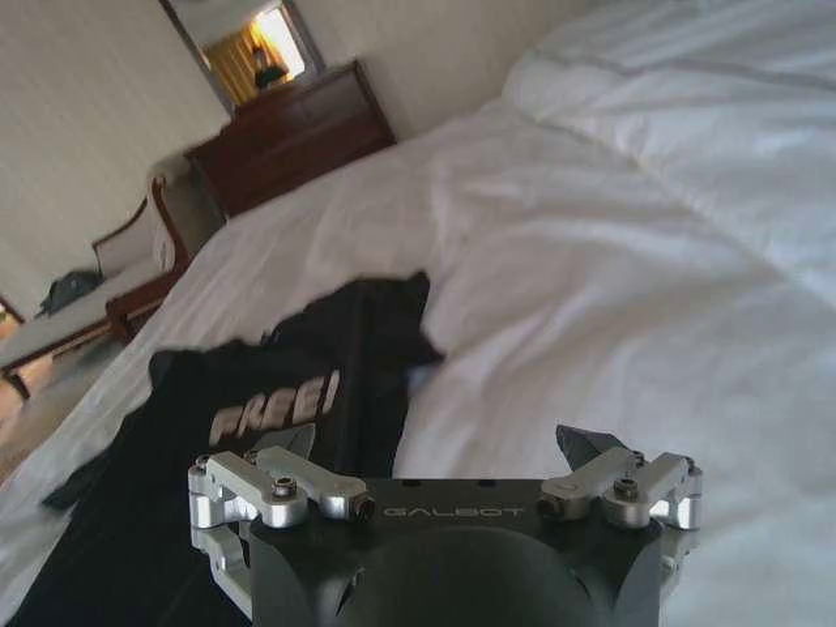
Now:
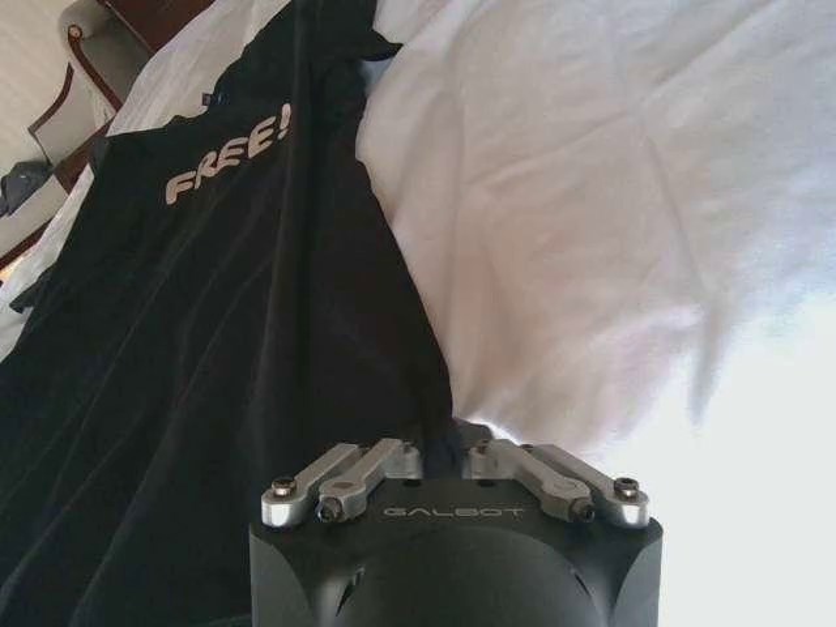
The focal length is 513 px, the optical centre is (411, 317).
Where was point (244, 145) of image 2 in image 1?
[291, 403]
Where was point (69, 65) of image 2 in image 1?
[145, 200]
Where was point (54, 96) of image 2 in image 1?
[123, 220]
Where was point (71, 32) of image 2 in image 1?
[156, 179]
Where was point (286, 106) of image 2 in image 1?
[335, 374]
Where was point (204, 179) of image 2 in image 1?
[248, 429]
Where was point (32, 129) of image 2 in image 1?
[94, 244]
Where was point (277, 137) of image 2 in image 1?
[322, 408]
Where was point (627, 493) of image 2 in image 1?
on the gripper
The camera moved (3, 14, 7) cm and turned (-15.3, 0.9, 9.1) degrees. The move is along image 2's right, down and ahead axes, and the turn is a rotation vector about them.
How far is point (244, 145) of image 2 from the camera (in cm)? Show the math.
Match in image 1: (291, 403)
Lens distortion: small
With the camera's turn undone = (291, 403) rotated by (15.3, -0.9, -9.1) degrees = (288, 284)
Shift in y = 284 − 145 = 139 px
Pixels from centre = 284 − 317 = -33 px
Depth = (focal length × move down − pixels from centre × move ahead) / shift = (513 × 14 − (-33) × 7) / 139 = (7182 − (-231)) / 139 = 7413 / 139 = 53.3 cm
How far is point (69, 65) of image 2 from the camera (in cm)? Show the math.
Match in image 1: (145, 200)
Lens distortion: small
With the camera's turn undone = (145, 200) rotated by (15.3, -0.9, -9.1) degrees = (81, 93)
Shift in y = 93 − 65 = 28 px
Pixels from centre = 93 − 317 = -224 px
Depth = (focal length × move down − pixels from centre × move ahead) / shift = (513 × 14 − (-224) × 7) / 28 = (7182 − (-1568)) / 28 = 8750 / 28 = 312.5 cm
